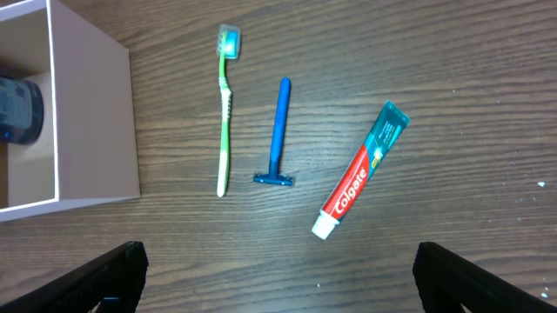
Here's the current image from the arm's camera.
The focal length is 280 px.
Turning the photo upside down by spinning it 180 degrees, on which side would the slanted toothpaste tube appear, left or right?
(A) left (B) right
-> (A)
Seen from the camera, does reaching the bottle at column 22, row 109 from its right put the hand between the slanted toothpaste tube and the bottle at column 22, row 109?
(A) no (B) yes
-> (B)
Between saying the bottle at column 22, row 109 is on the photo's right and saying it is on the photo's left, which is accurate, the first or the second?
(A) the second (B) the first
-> (A)
